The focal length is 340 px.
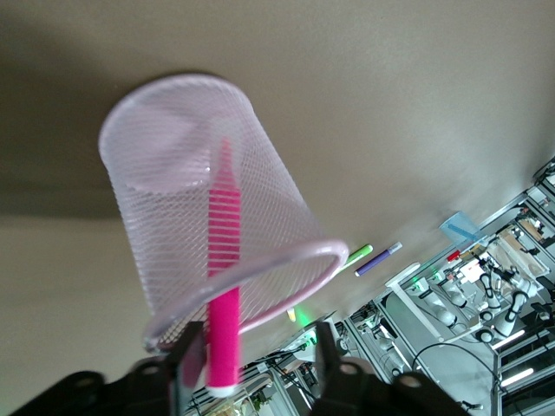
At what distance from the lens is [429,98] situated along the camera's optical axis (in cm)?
29.5

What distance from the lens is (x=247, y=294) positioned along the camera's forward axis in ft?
0.567

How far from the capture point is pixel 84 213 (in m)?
0.187

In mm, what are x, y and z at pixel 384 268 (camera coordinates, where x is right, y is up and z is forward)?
(334, -181, 1075)

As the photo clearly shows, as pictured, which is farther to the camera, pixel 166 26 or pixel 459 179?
pixel 459 179

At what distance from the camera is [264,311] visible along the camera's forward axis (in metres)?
0.174

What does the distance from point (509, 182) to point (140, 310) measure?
1131 mm

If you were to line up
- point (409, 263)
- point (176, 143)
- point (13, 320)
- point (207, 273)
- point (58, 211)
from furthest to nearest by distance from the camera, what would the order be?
1. point (409, 263)
2. point (13, 320)
3. point (58, 211)
4. point (176, 143)
5. point (207, 273)

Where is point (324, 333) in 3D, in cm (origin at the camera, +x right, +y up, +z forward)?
(1.9, -5.2, 14.5)

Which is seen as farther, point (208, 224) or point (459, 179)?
point (459, 179)

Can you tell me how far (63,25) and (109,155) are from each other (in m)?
0.054

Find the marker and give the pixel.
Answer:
(225, 297)

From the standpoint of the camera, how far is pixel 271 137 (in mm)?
222

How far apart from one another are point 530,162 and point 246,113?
1065 millimetres

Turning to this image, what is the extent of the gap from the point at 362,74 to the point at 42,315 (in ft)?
0.941

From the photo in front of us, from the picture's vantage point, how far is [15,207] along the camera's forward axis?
0.524 ft

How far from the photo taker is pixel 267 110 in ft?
0.652

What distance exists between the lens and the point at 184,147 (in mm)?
148

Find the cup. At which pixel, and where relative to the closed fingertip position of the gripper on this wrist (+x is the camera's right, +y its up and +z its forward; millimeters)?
(173, 155), offset (-36, 87, -18)
